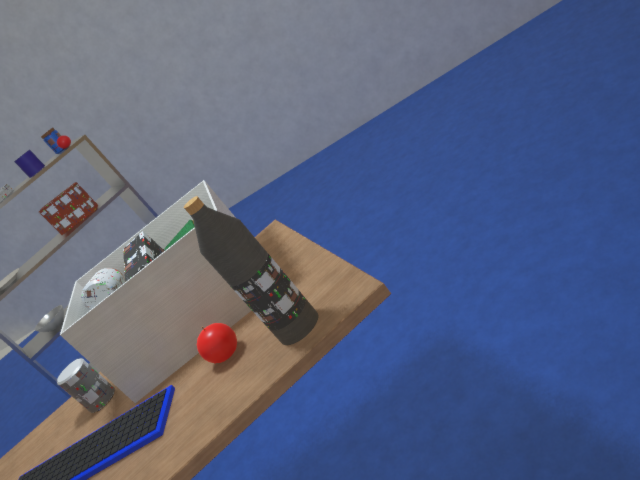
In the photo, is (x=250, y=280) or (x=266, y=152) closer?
(x=250, y=280)

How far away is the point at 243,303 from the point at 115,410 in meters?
0.37

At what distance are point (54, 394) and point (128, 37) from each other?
2.46 meters

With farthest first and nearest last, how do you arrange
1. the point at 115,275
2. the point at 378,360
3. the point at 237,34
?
the point at 237,34
the point at 378,360
the point at 115,275

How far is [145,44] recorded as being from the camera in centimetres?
432.4

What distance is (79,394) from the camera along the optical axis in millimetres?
1382

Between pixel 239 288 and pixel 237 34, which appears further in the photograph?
pixel 237 34

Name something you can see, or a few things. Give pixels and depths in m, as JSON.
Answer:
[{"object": "keyboard", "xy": [108, 442], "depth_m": 1.227}, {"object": "jar", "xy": [101, 286], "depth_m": 1.368}]

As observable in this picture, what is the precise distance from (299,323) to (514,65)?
3.06 meters

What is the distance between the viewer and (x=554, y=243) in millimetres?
2195

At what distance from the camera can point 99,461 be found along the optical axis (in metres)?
1.19

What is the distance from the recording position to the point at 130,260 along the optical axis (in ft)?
4.36

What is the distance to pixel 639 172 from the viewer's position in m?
2.21

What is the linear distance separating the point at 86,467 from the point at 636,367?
1.34 m

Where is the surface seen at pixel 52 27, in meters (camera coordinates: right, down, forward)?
(-1.851, -1.470, 4.302)

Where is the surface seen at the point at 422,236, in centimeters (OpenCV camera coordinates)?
(45.9, -1.6, 278.4)

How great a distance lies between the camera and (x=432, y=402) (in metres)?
1.96

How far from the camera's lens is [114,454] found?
1.18 metres
